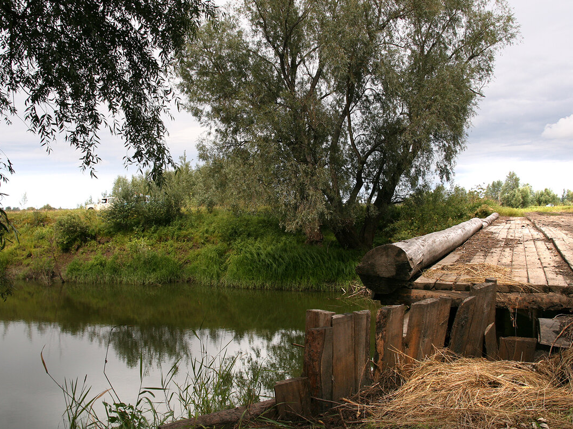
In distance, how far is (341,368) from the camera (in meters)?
2.61

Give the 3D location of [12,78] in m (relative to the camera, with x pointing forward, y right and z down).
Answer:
(5.28, -3.47, -1.72)

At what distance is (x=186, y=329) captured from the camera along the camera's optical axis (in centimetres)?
845

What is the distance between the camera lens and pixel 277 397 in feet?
8.10

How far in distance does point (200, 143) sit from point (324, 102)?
419cm

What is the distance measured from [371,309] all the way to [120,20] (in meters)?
7.96

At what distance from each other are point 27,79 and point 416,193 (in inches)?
455

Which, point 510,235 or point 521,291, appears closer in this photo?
point 521,291

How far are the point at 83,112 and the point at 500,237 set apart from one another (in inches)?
271

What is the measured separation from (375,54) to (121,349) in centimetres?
986

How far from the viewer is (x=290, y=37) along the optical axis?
41.1ft

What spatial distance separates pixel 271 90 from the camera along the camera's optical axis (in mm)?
12519

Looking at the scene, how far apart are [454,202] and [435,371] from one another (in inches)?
509

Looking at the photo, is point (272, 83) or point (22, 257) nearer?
point (272, 83)

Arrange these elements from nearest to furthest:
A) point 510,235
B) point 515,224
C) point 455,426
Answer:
point 455,426
point 510,235
point 515,224

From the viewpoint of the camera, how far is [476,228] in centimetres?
891

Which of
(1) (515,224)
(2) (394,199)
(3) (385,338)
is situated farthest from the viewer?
(2) (394,199)

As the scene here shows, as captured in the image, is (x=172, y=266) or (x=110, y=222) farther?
(x=110, y=222)

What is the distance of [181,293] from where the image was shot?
1304cm

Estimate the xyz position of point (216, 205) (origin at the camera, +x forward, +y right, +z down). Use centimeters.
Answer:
(1684, -284, -38)

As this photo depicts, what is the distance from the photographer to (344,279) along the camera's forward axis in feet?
41.6

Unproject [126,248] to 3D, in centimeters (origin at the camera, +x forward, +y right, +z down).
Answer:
(1700, -656, 138)

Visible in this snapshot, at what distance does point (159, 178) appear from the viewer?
542 cm
